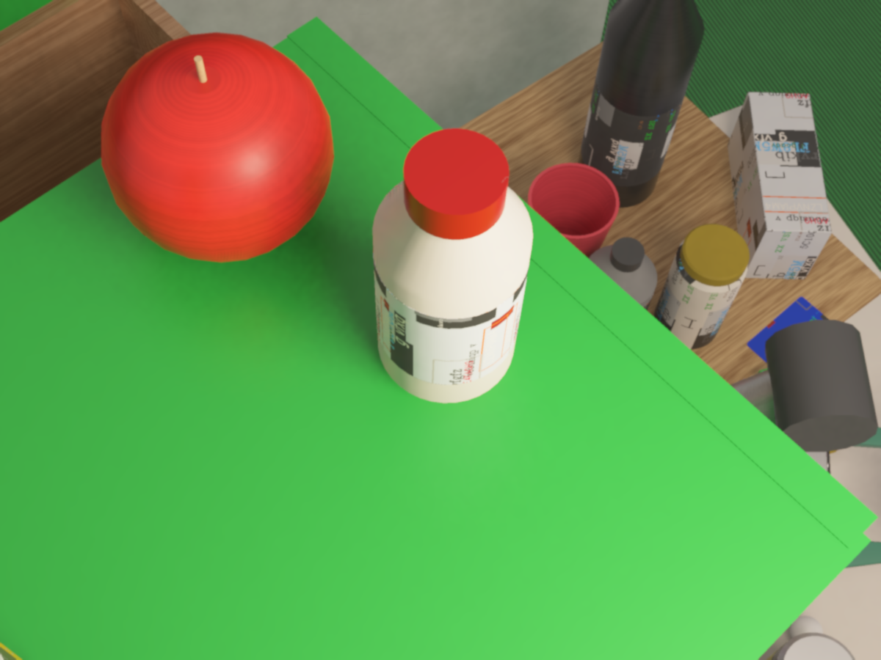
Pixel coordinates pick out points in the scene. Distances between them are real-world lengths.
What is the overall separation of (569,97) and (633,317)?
93.9 cm

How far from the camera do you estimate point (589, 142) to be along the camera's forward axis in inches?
47.60

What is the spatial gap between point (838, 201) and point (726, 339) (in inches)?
46.19

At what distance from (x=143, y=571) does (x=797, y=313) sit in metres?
0.947

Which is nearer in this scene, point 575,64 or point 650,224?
point 650,224

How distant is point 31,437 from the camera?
1.332 feet

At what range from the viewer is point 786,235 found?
1154 millimetres

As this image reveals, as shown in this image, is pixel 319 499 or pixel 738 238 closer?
pixel 319 499

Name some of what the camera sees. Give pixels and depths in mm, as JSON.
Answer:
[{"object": "bottle", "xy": [450, 268], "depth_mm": 346}, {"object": "cup", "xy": [575, 204], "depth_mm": 1192}]

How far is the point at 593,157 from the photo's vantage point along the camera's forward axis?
47.81 inches

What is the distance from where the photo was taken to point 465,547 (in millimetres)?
391

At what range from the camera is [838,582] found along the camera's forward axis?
1077mm

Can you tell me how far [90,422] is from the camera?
409 millimetres

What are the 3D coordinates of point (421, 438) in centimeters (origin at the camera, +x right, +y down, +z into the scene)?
(-0.6, 3.8, 40.9)

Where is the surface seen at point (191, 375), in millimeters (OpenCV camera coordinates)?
(-88, 16, 418)

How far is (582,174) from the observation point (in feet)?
3.794

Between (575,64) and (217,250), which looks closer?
(217,250)

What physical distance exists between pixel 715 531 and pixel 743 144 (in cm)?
91.1
